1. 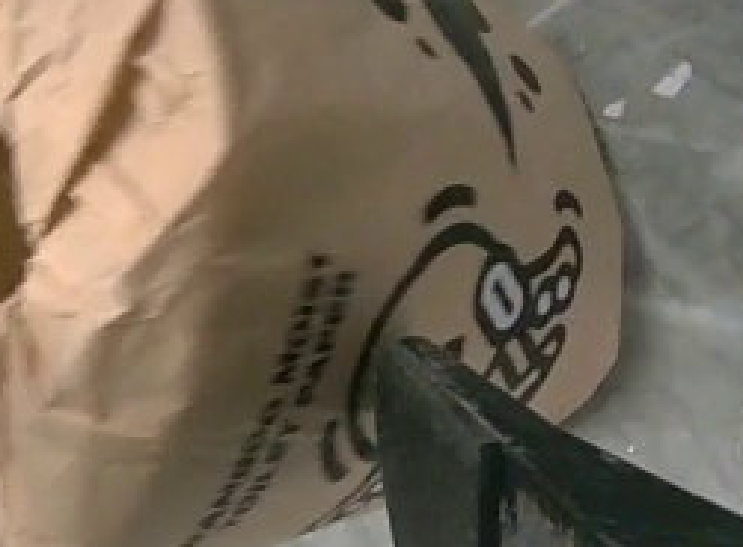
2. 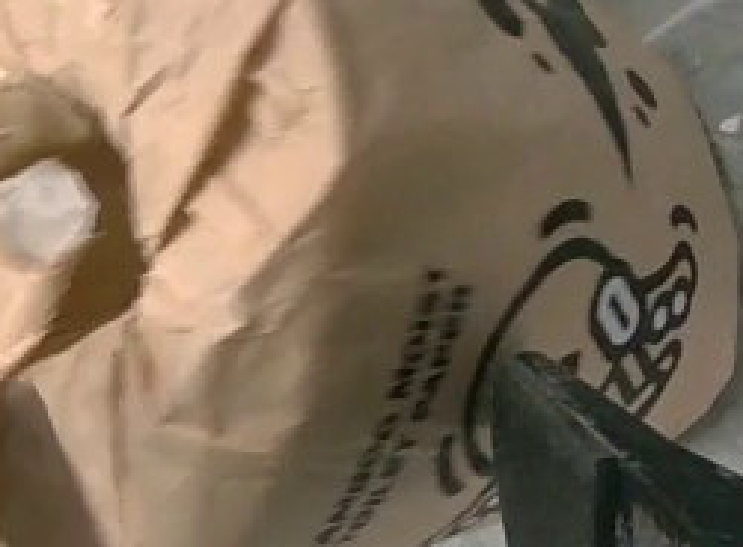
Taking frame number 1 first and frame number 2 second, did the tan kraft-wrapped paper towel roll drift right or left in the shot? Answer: right
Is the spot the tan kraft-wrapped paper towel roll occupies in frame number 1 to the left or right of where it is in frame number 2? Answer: left
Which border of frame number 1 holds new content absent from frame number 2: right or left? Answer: right
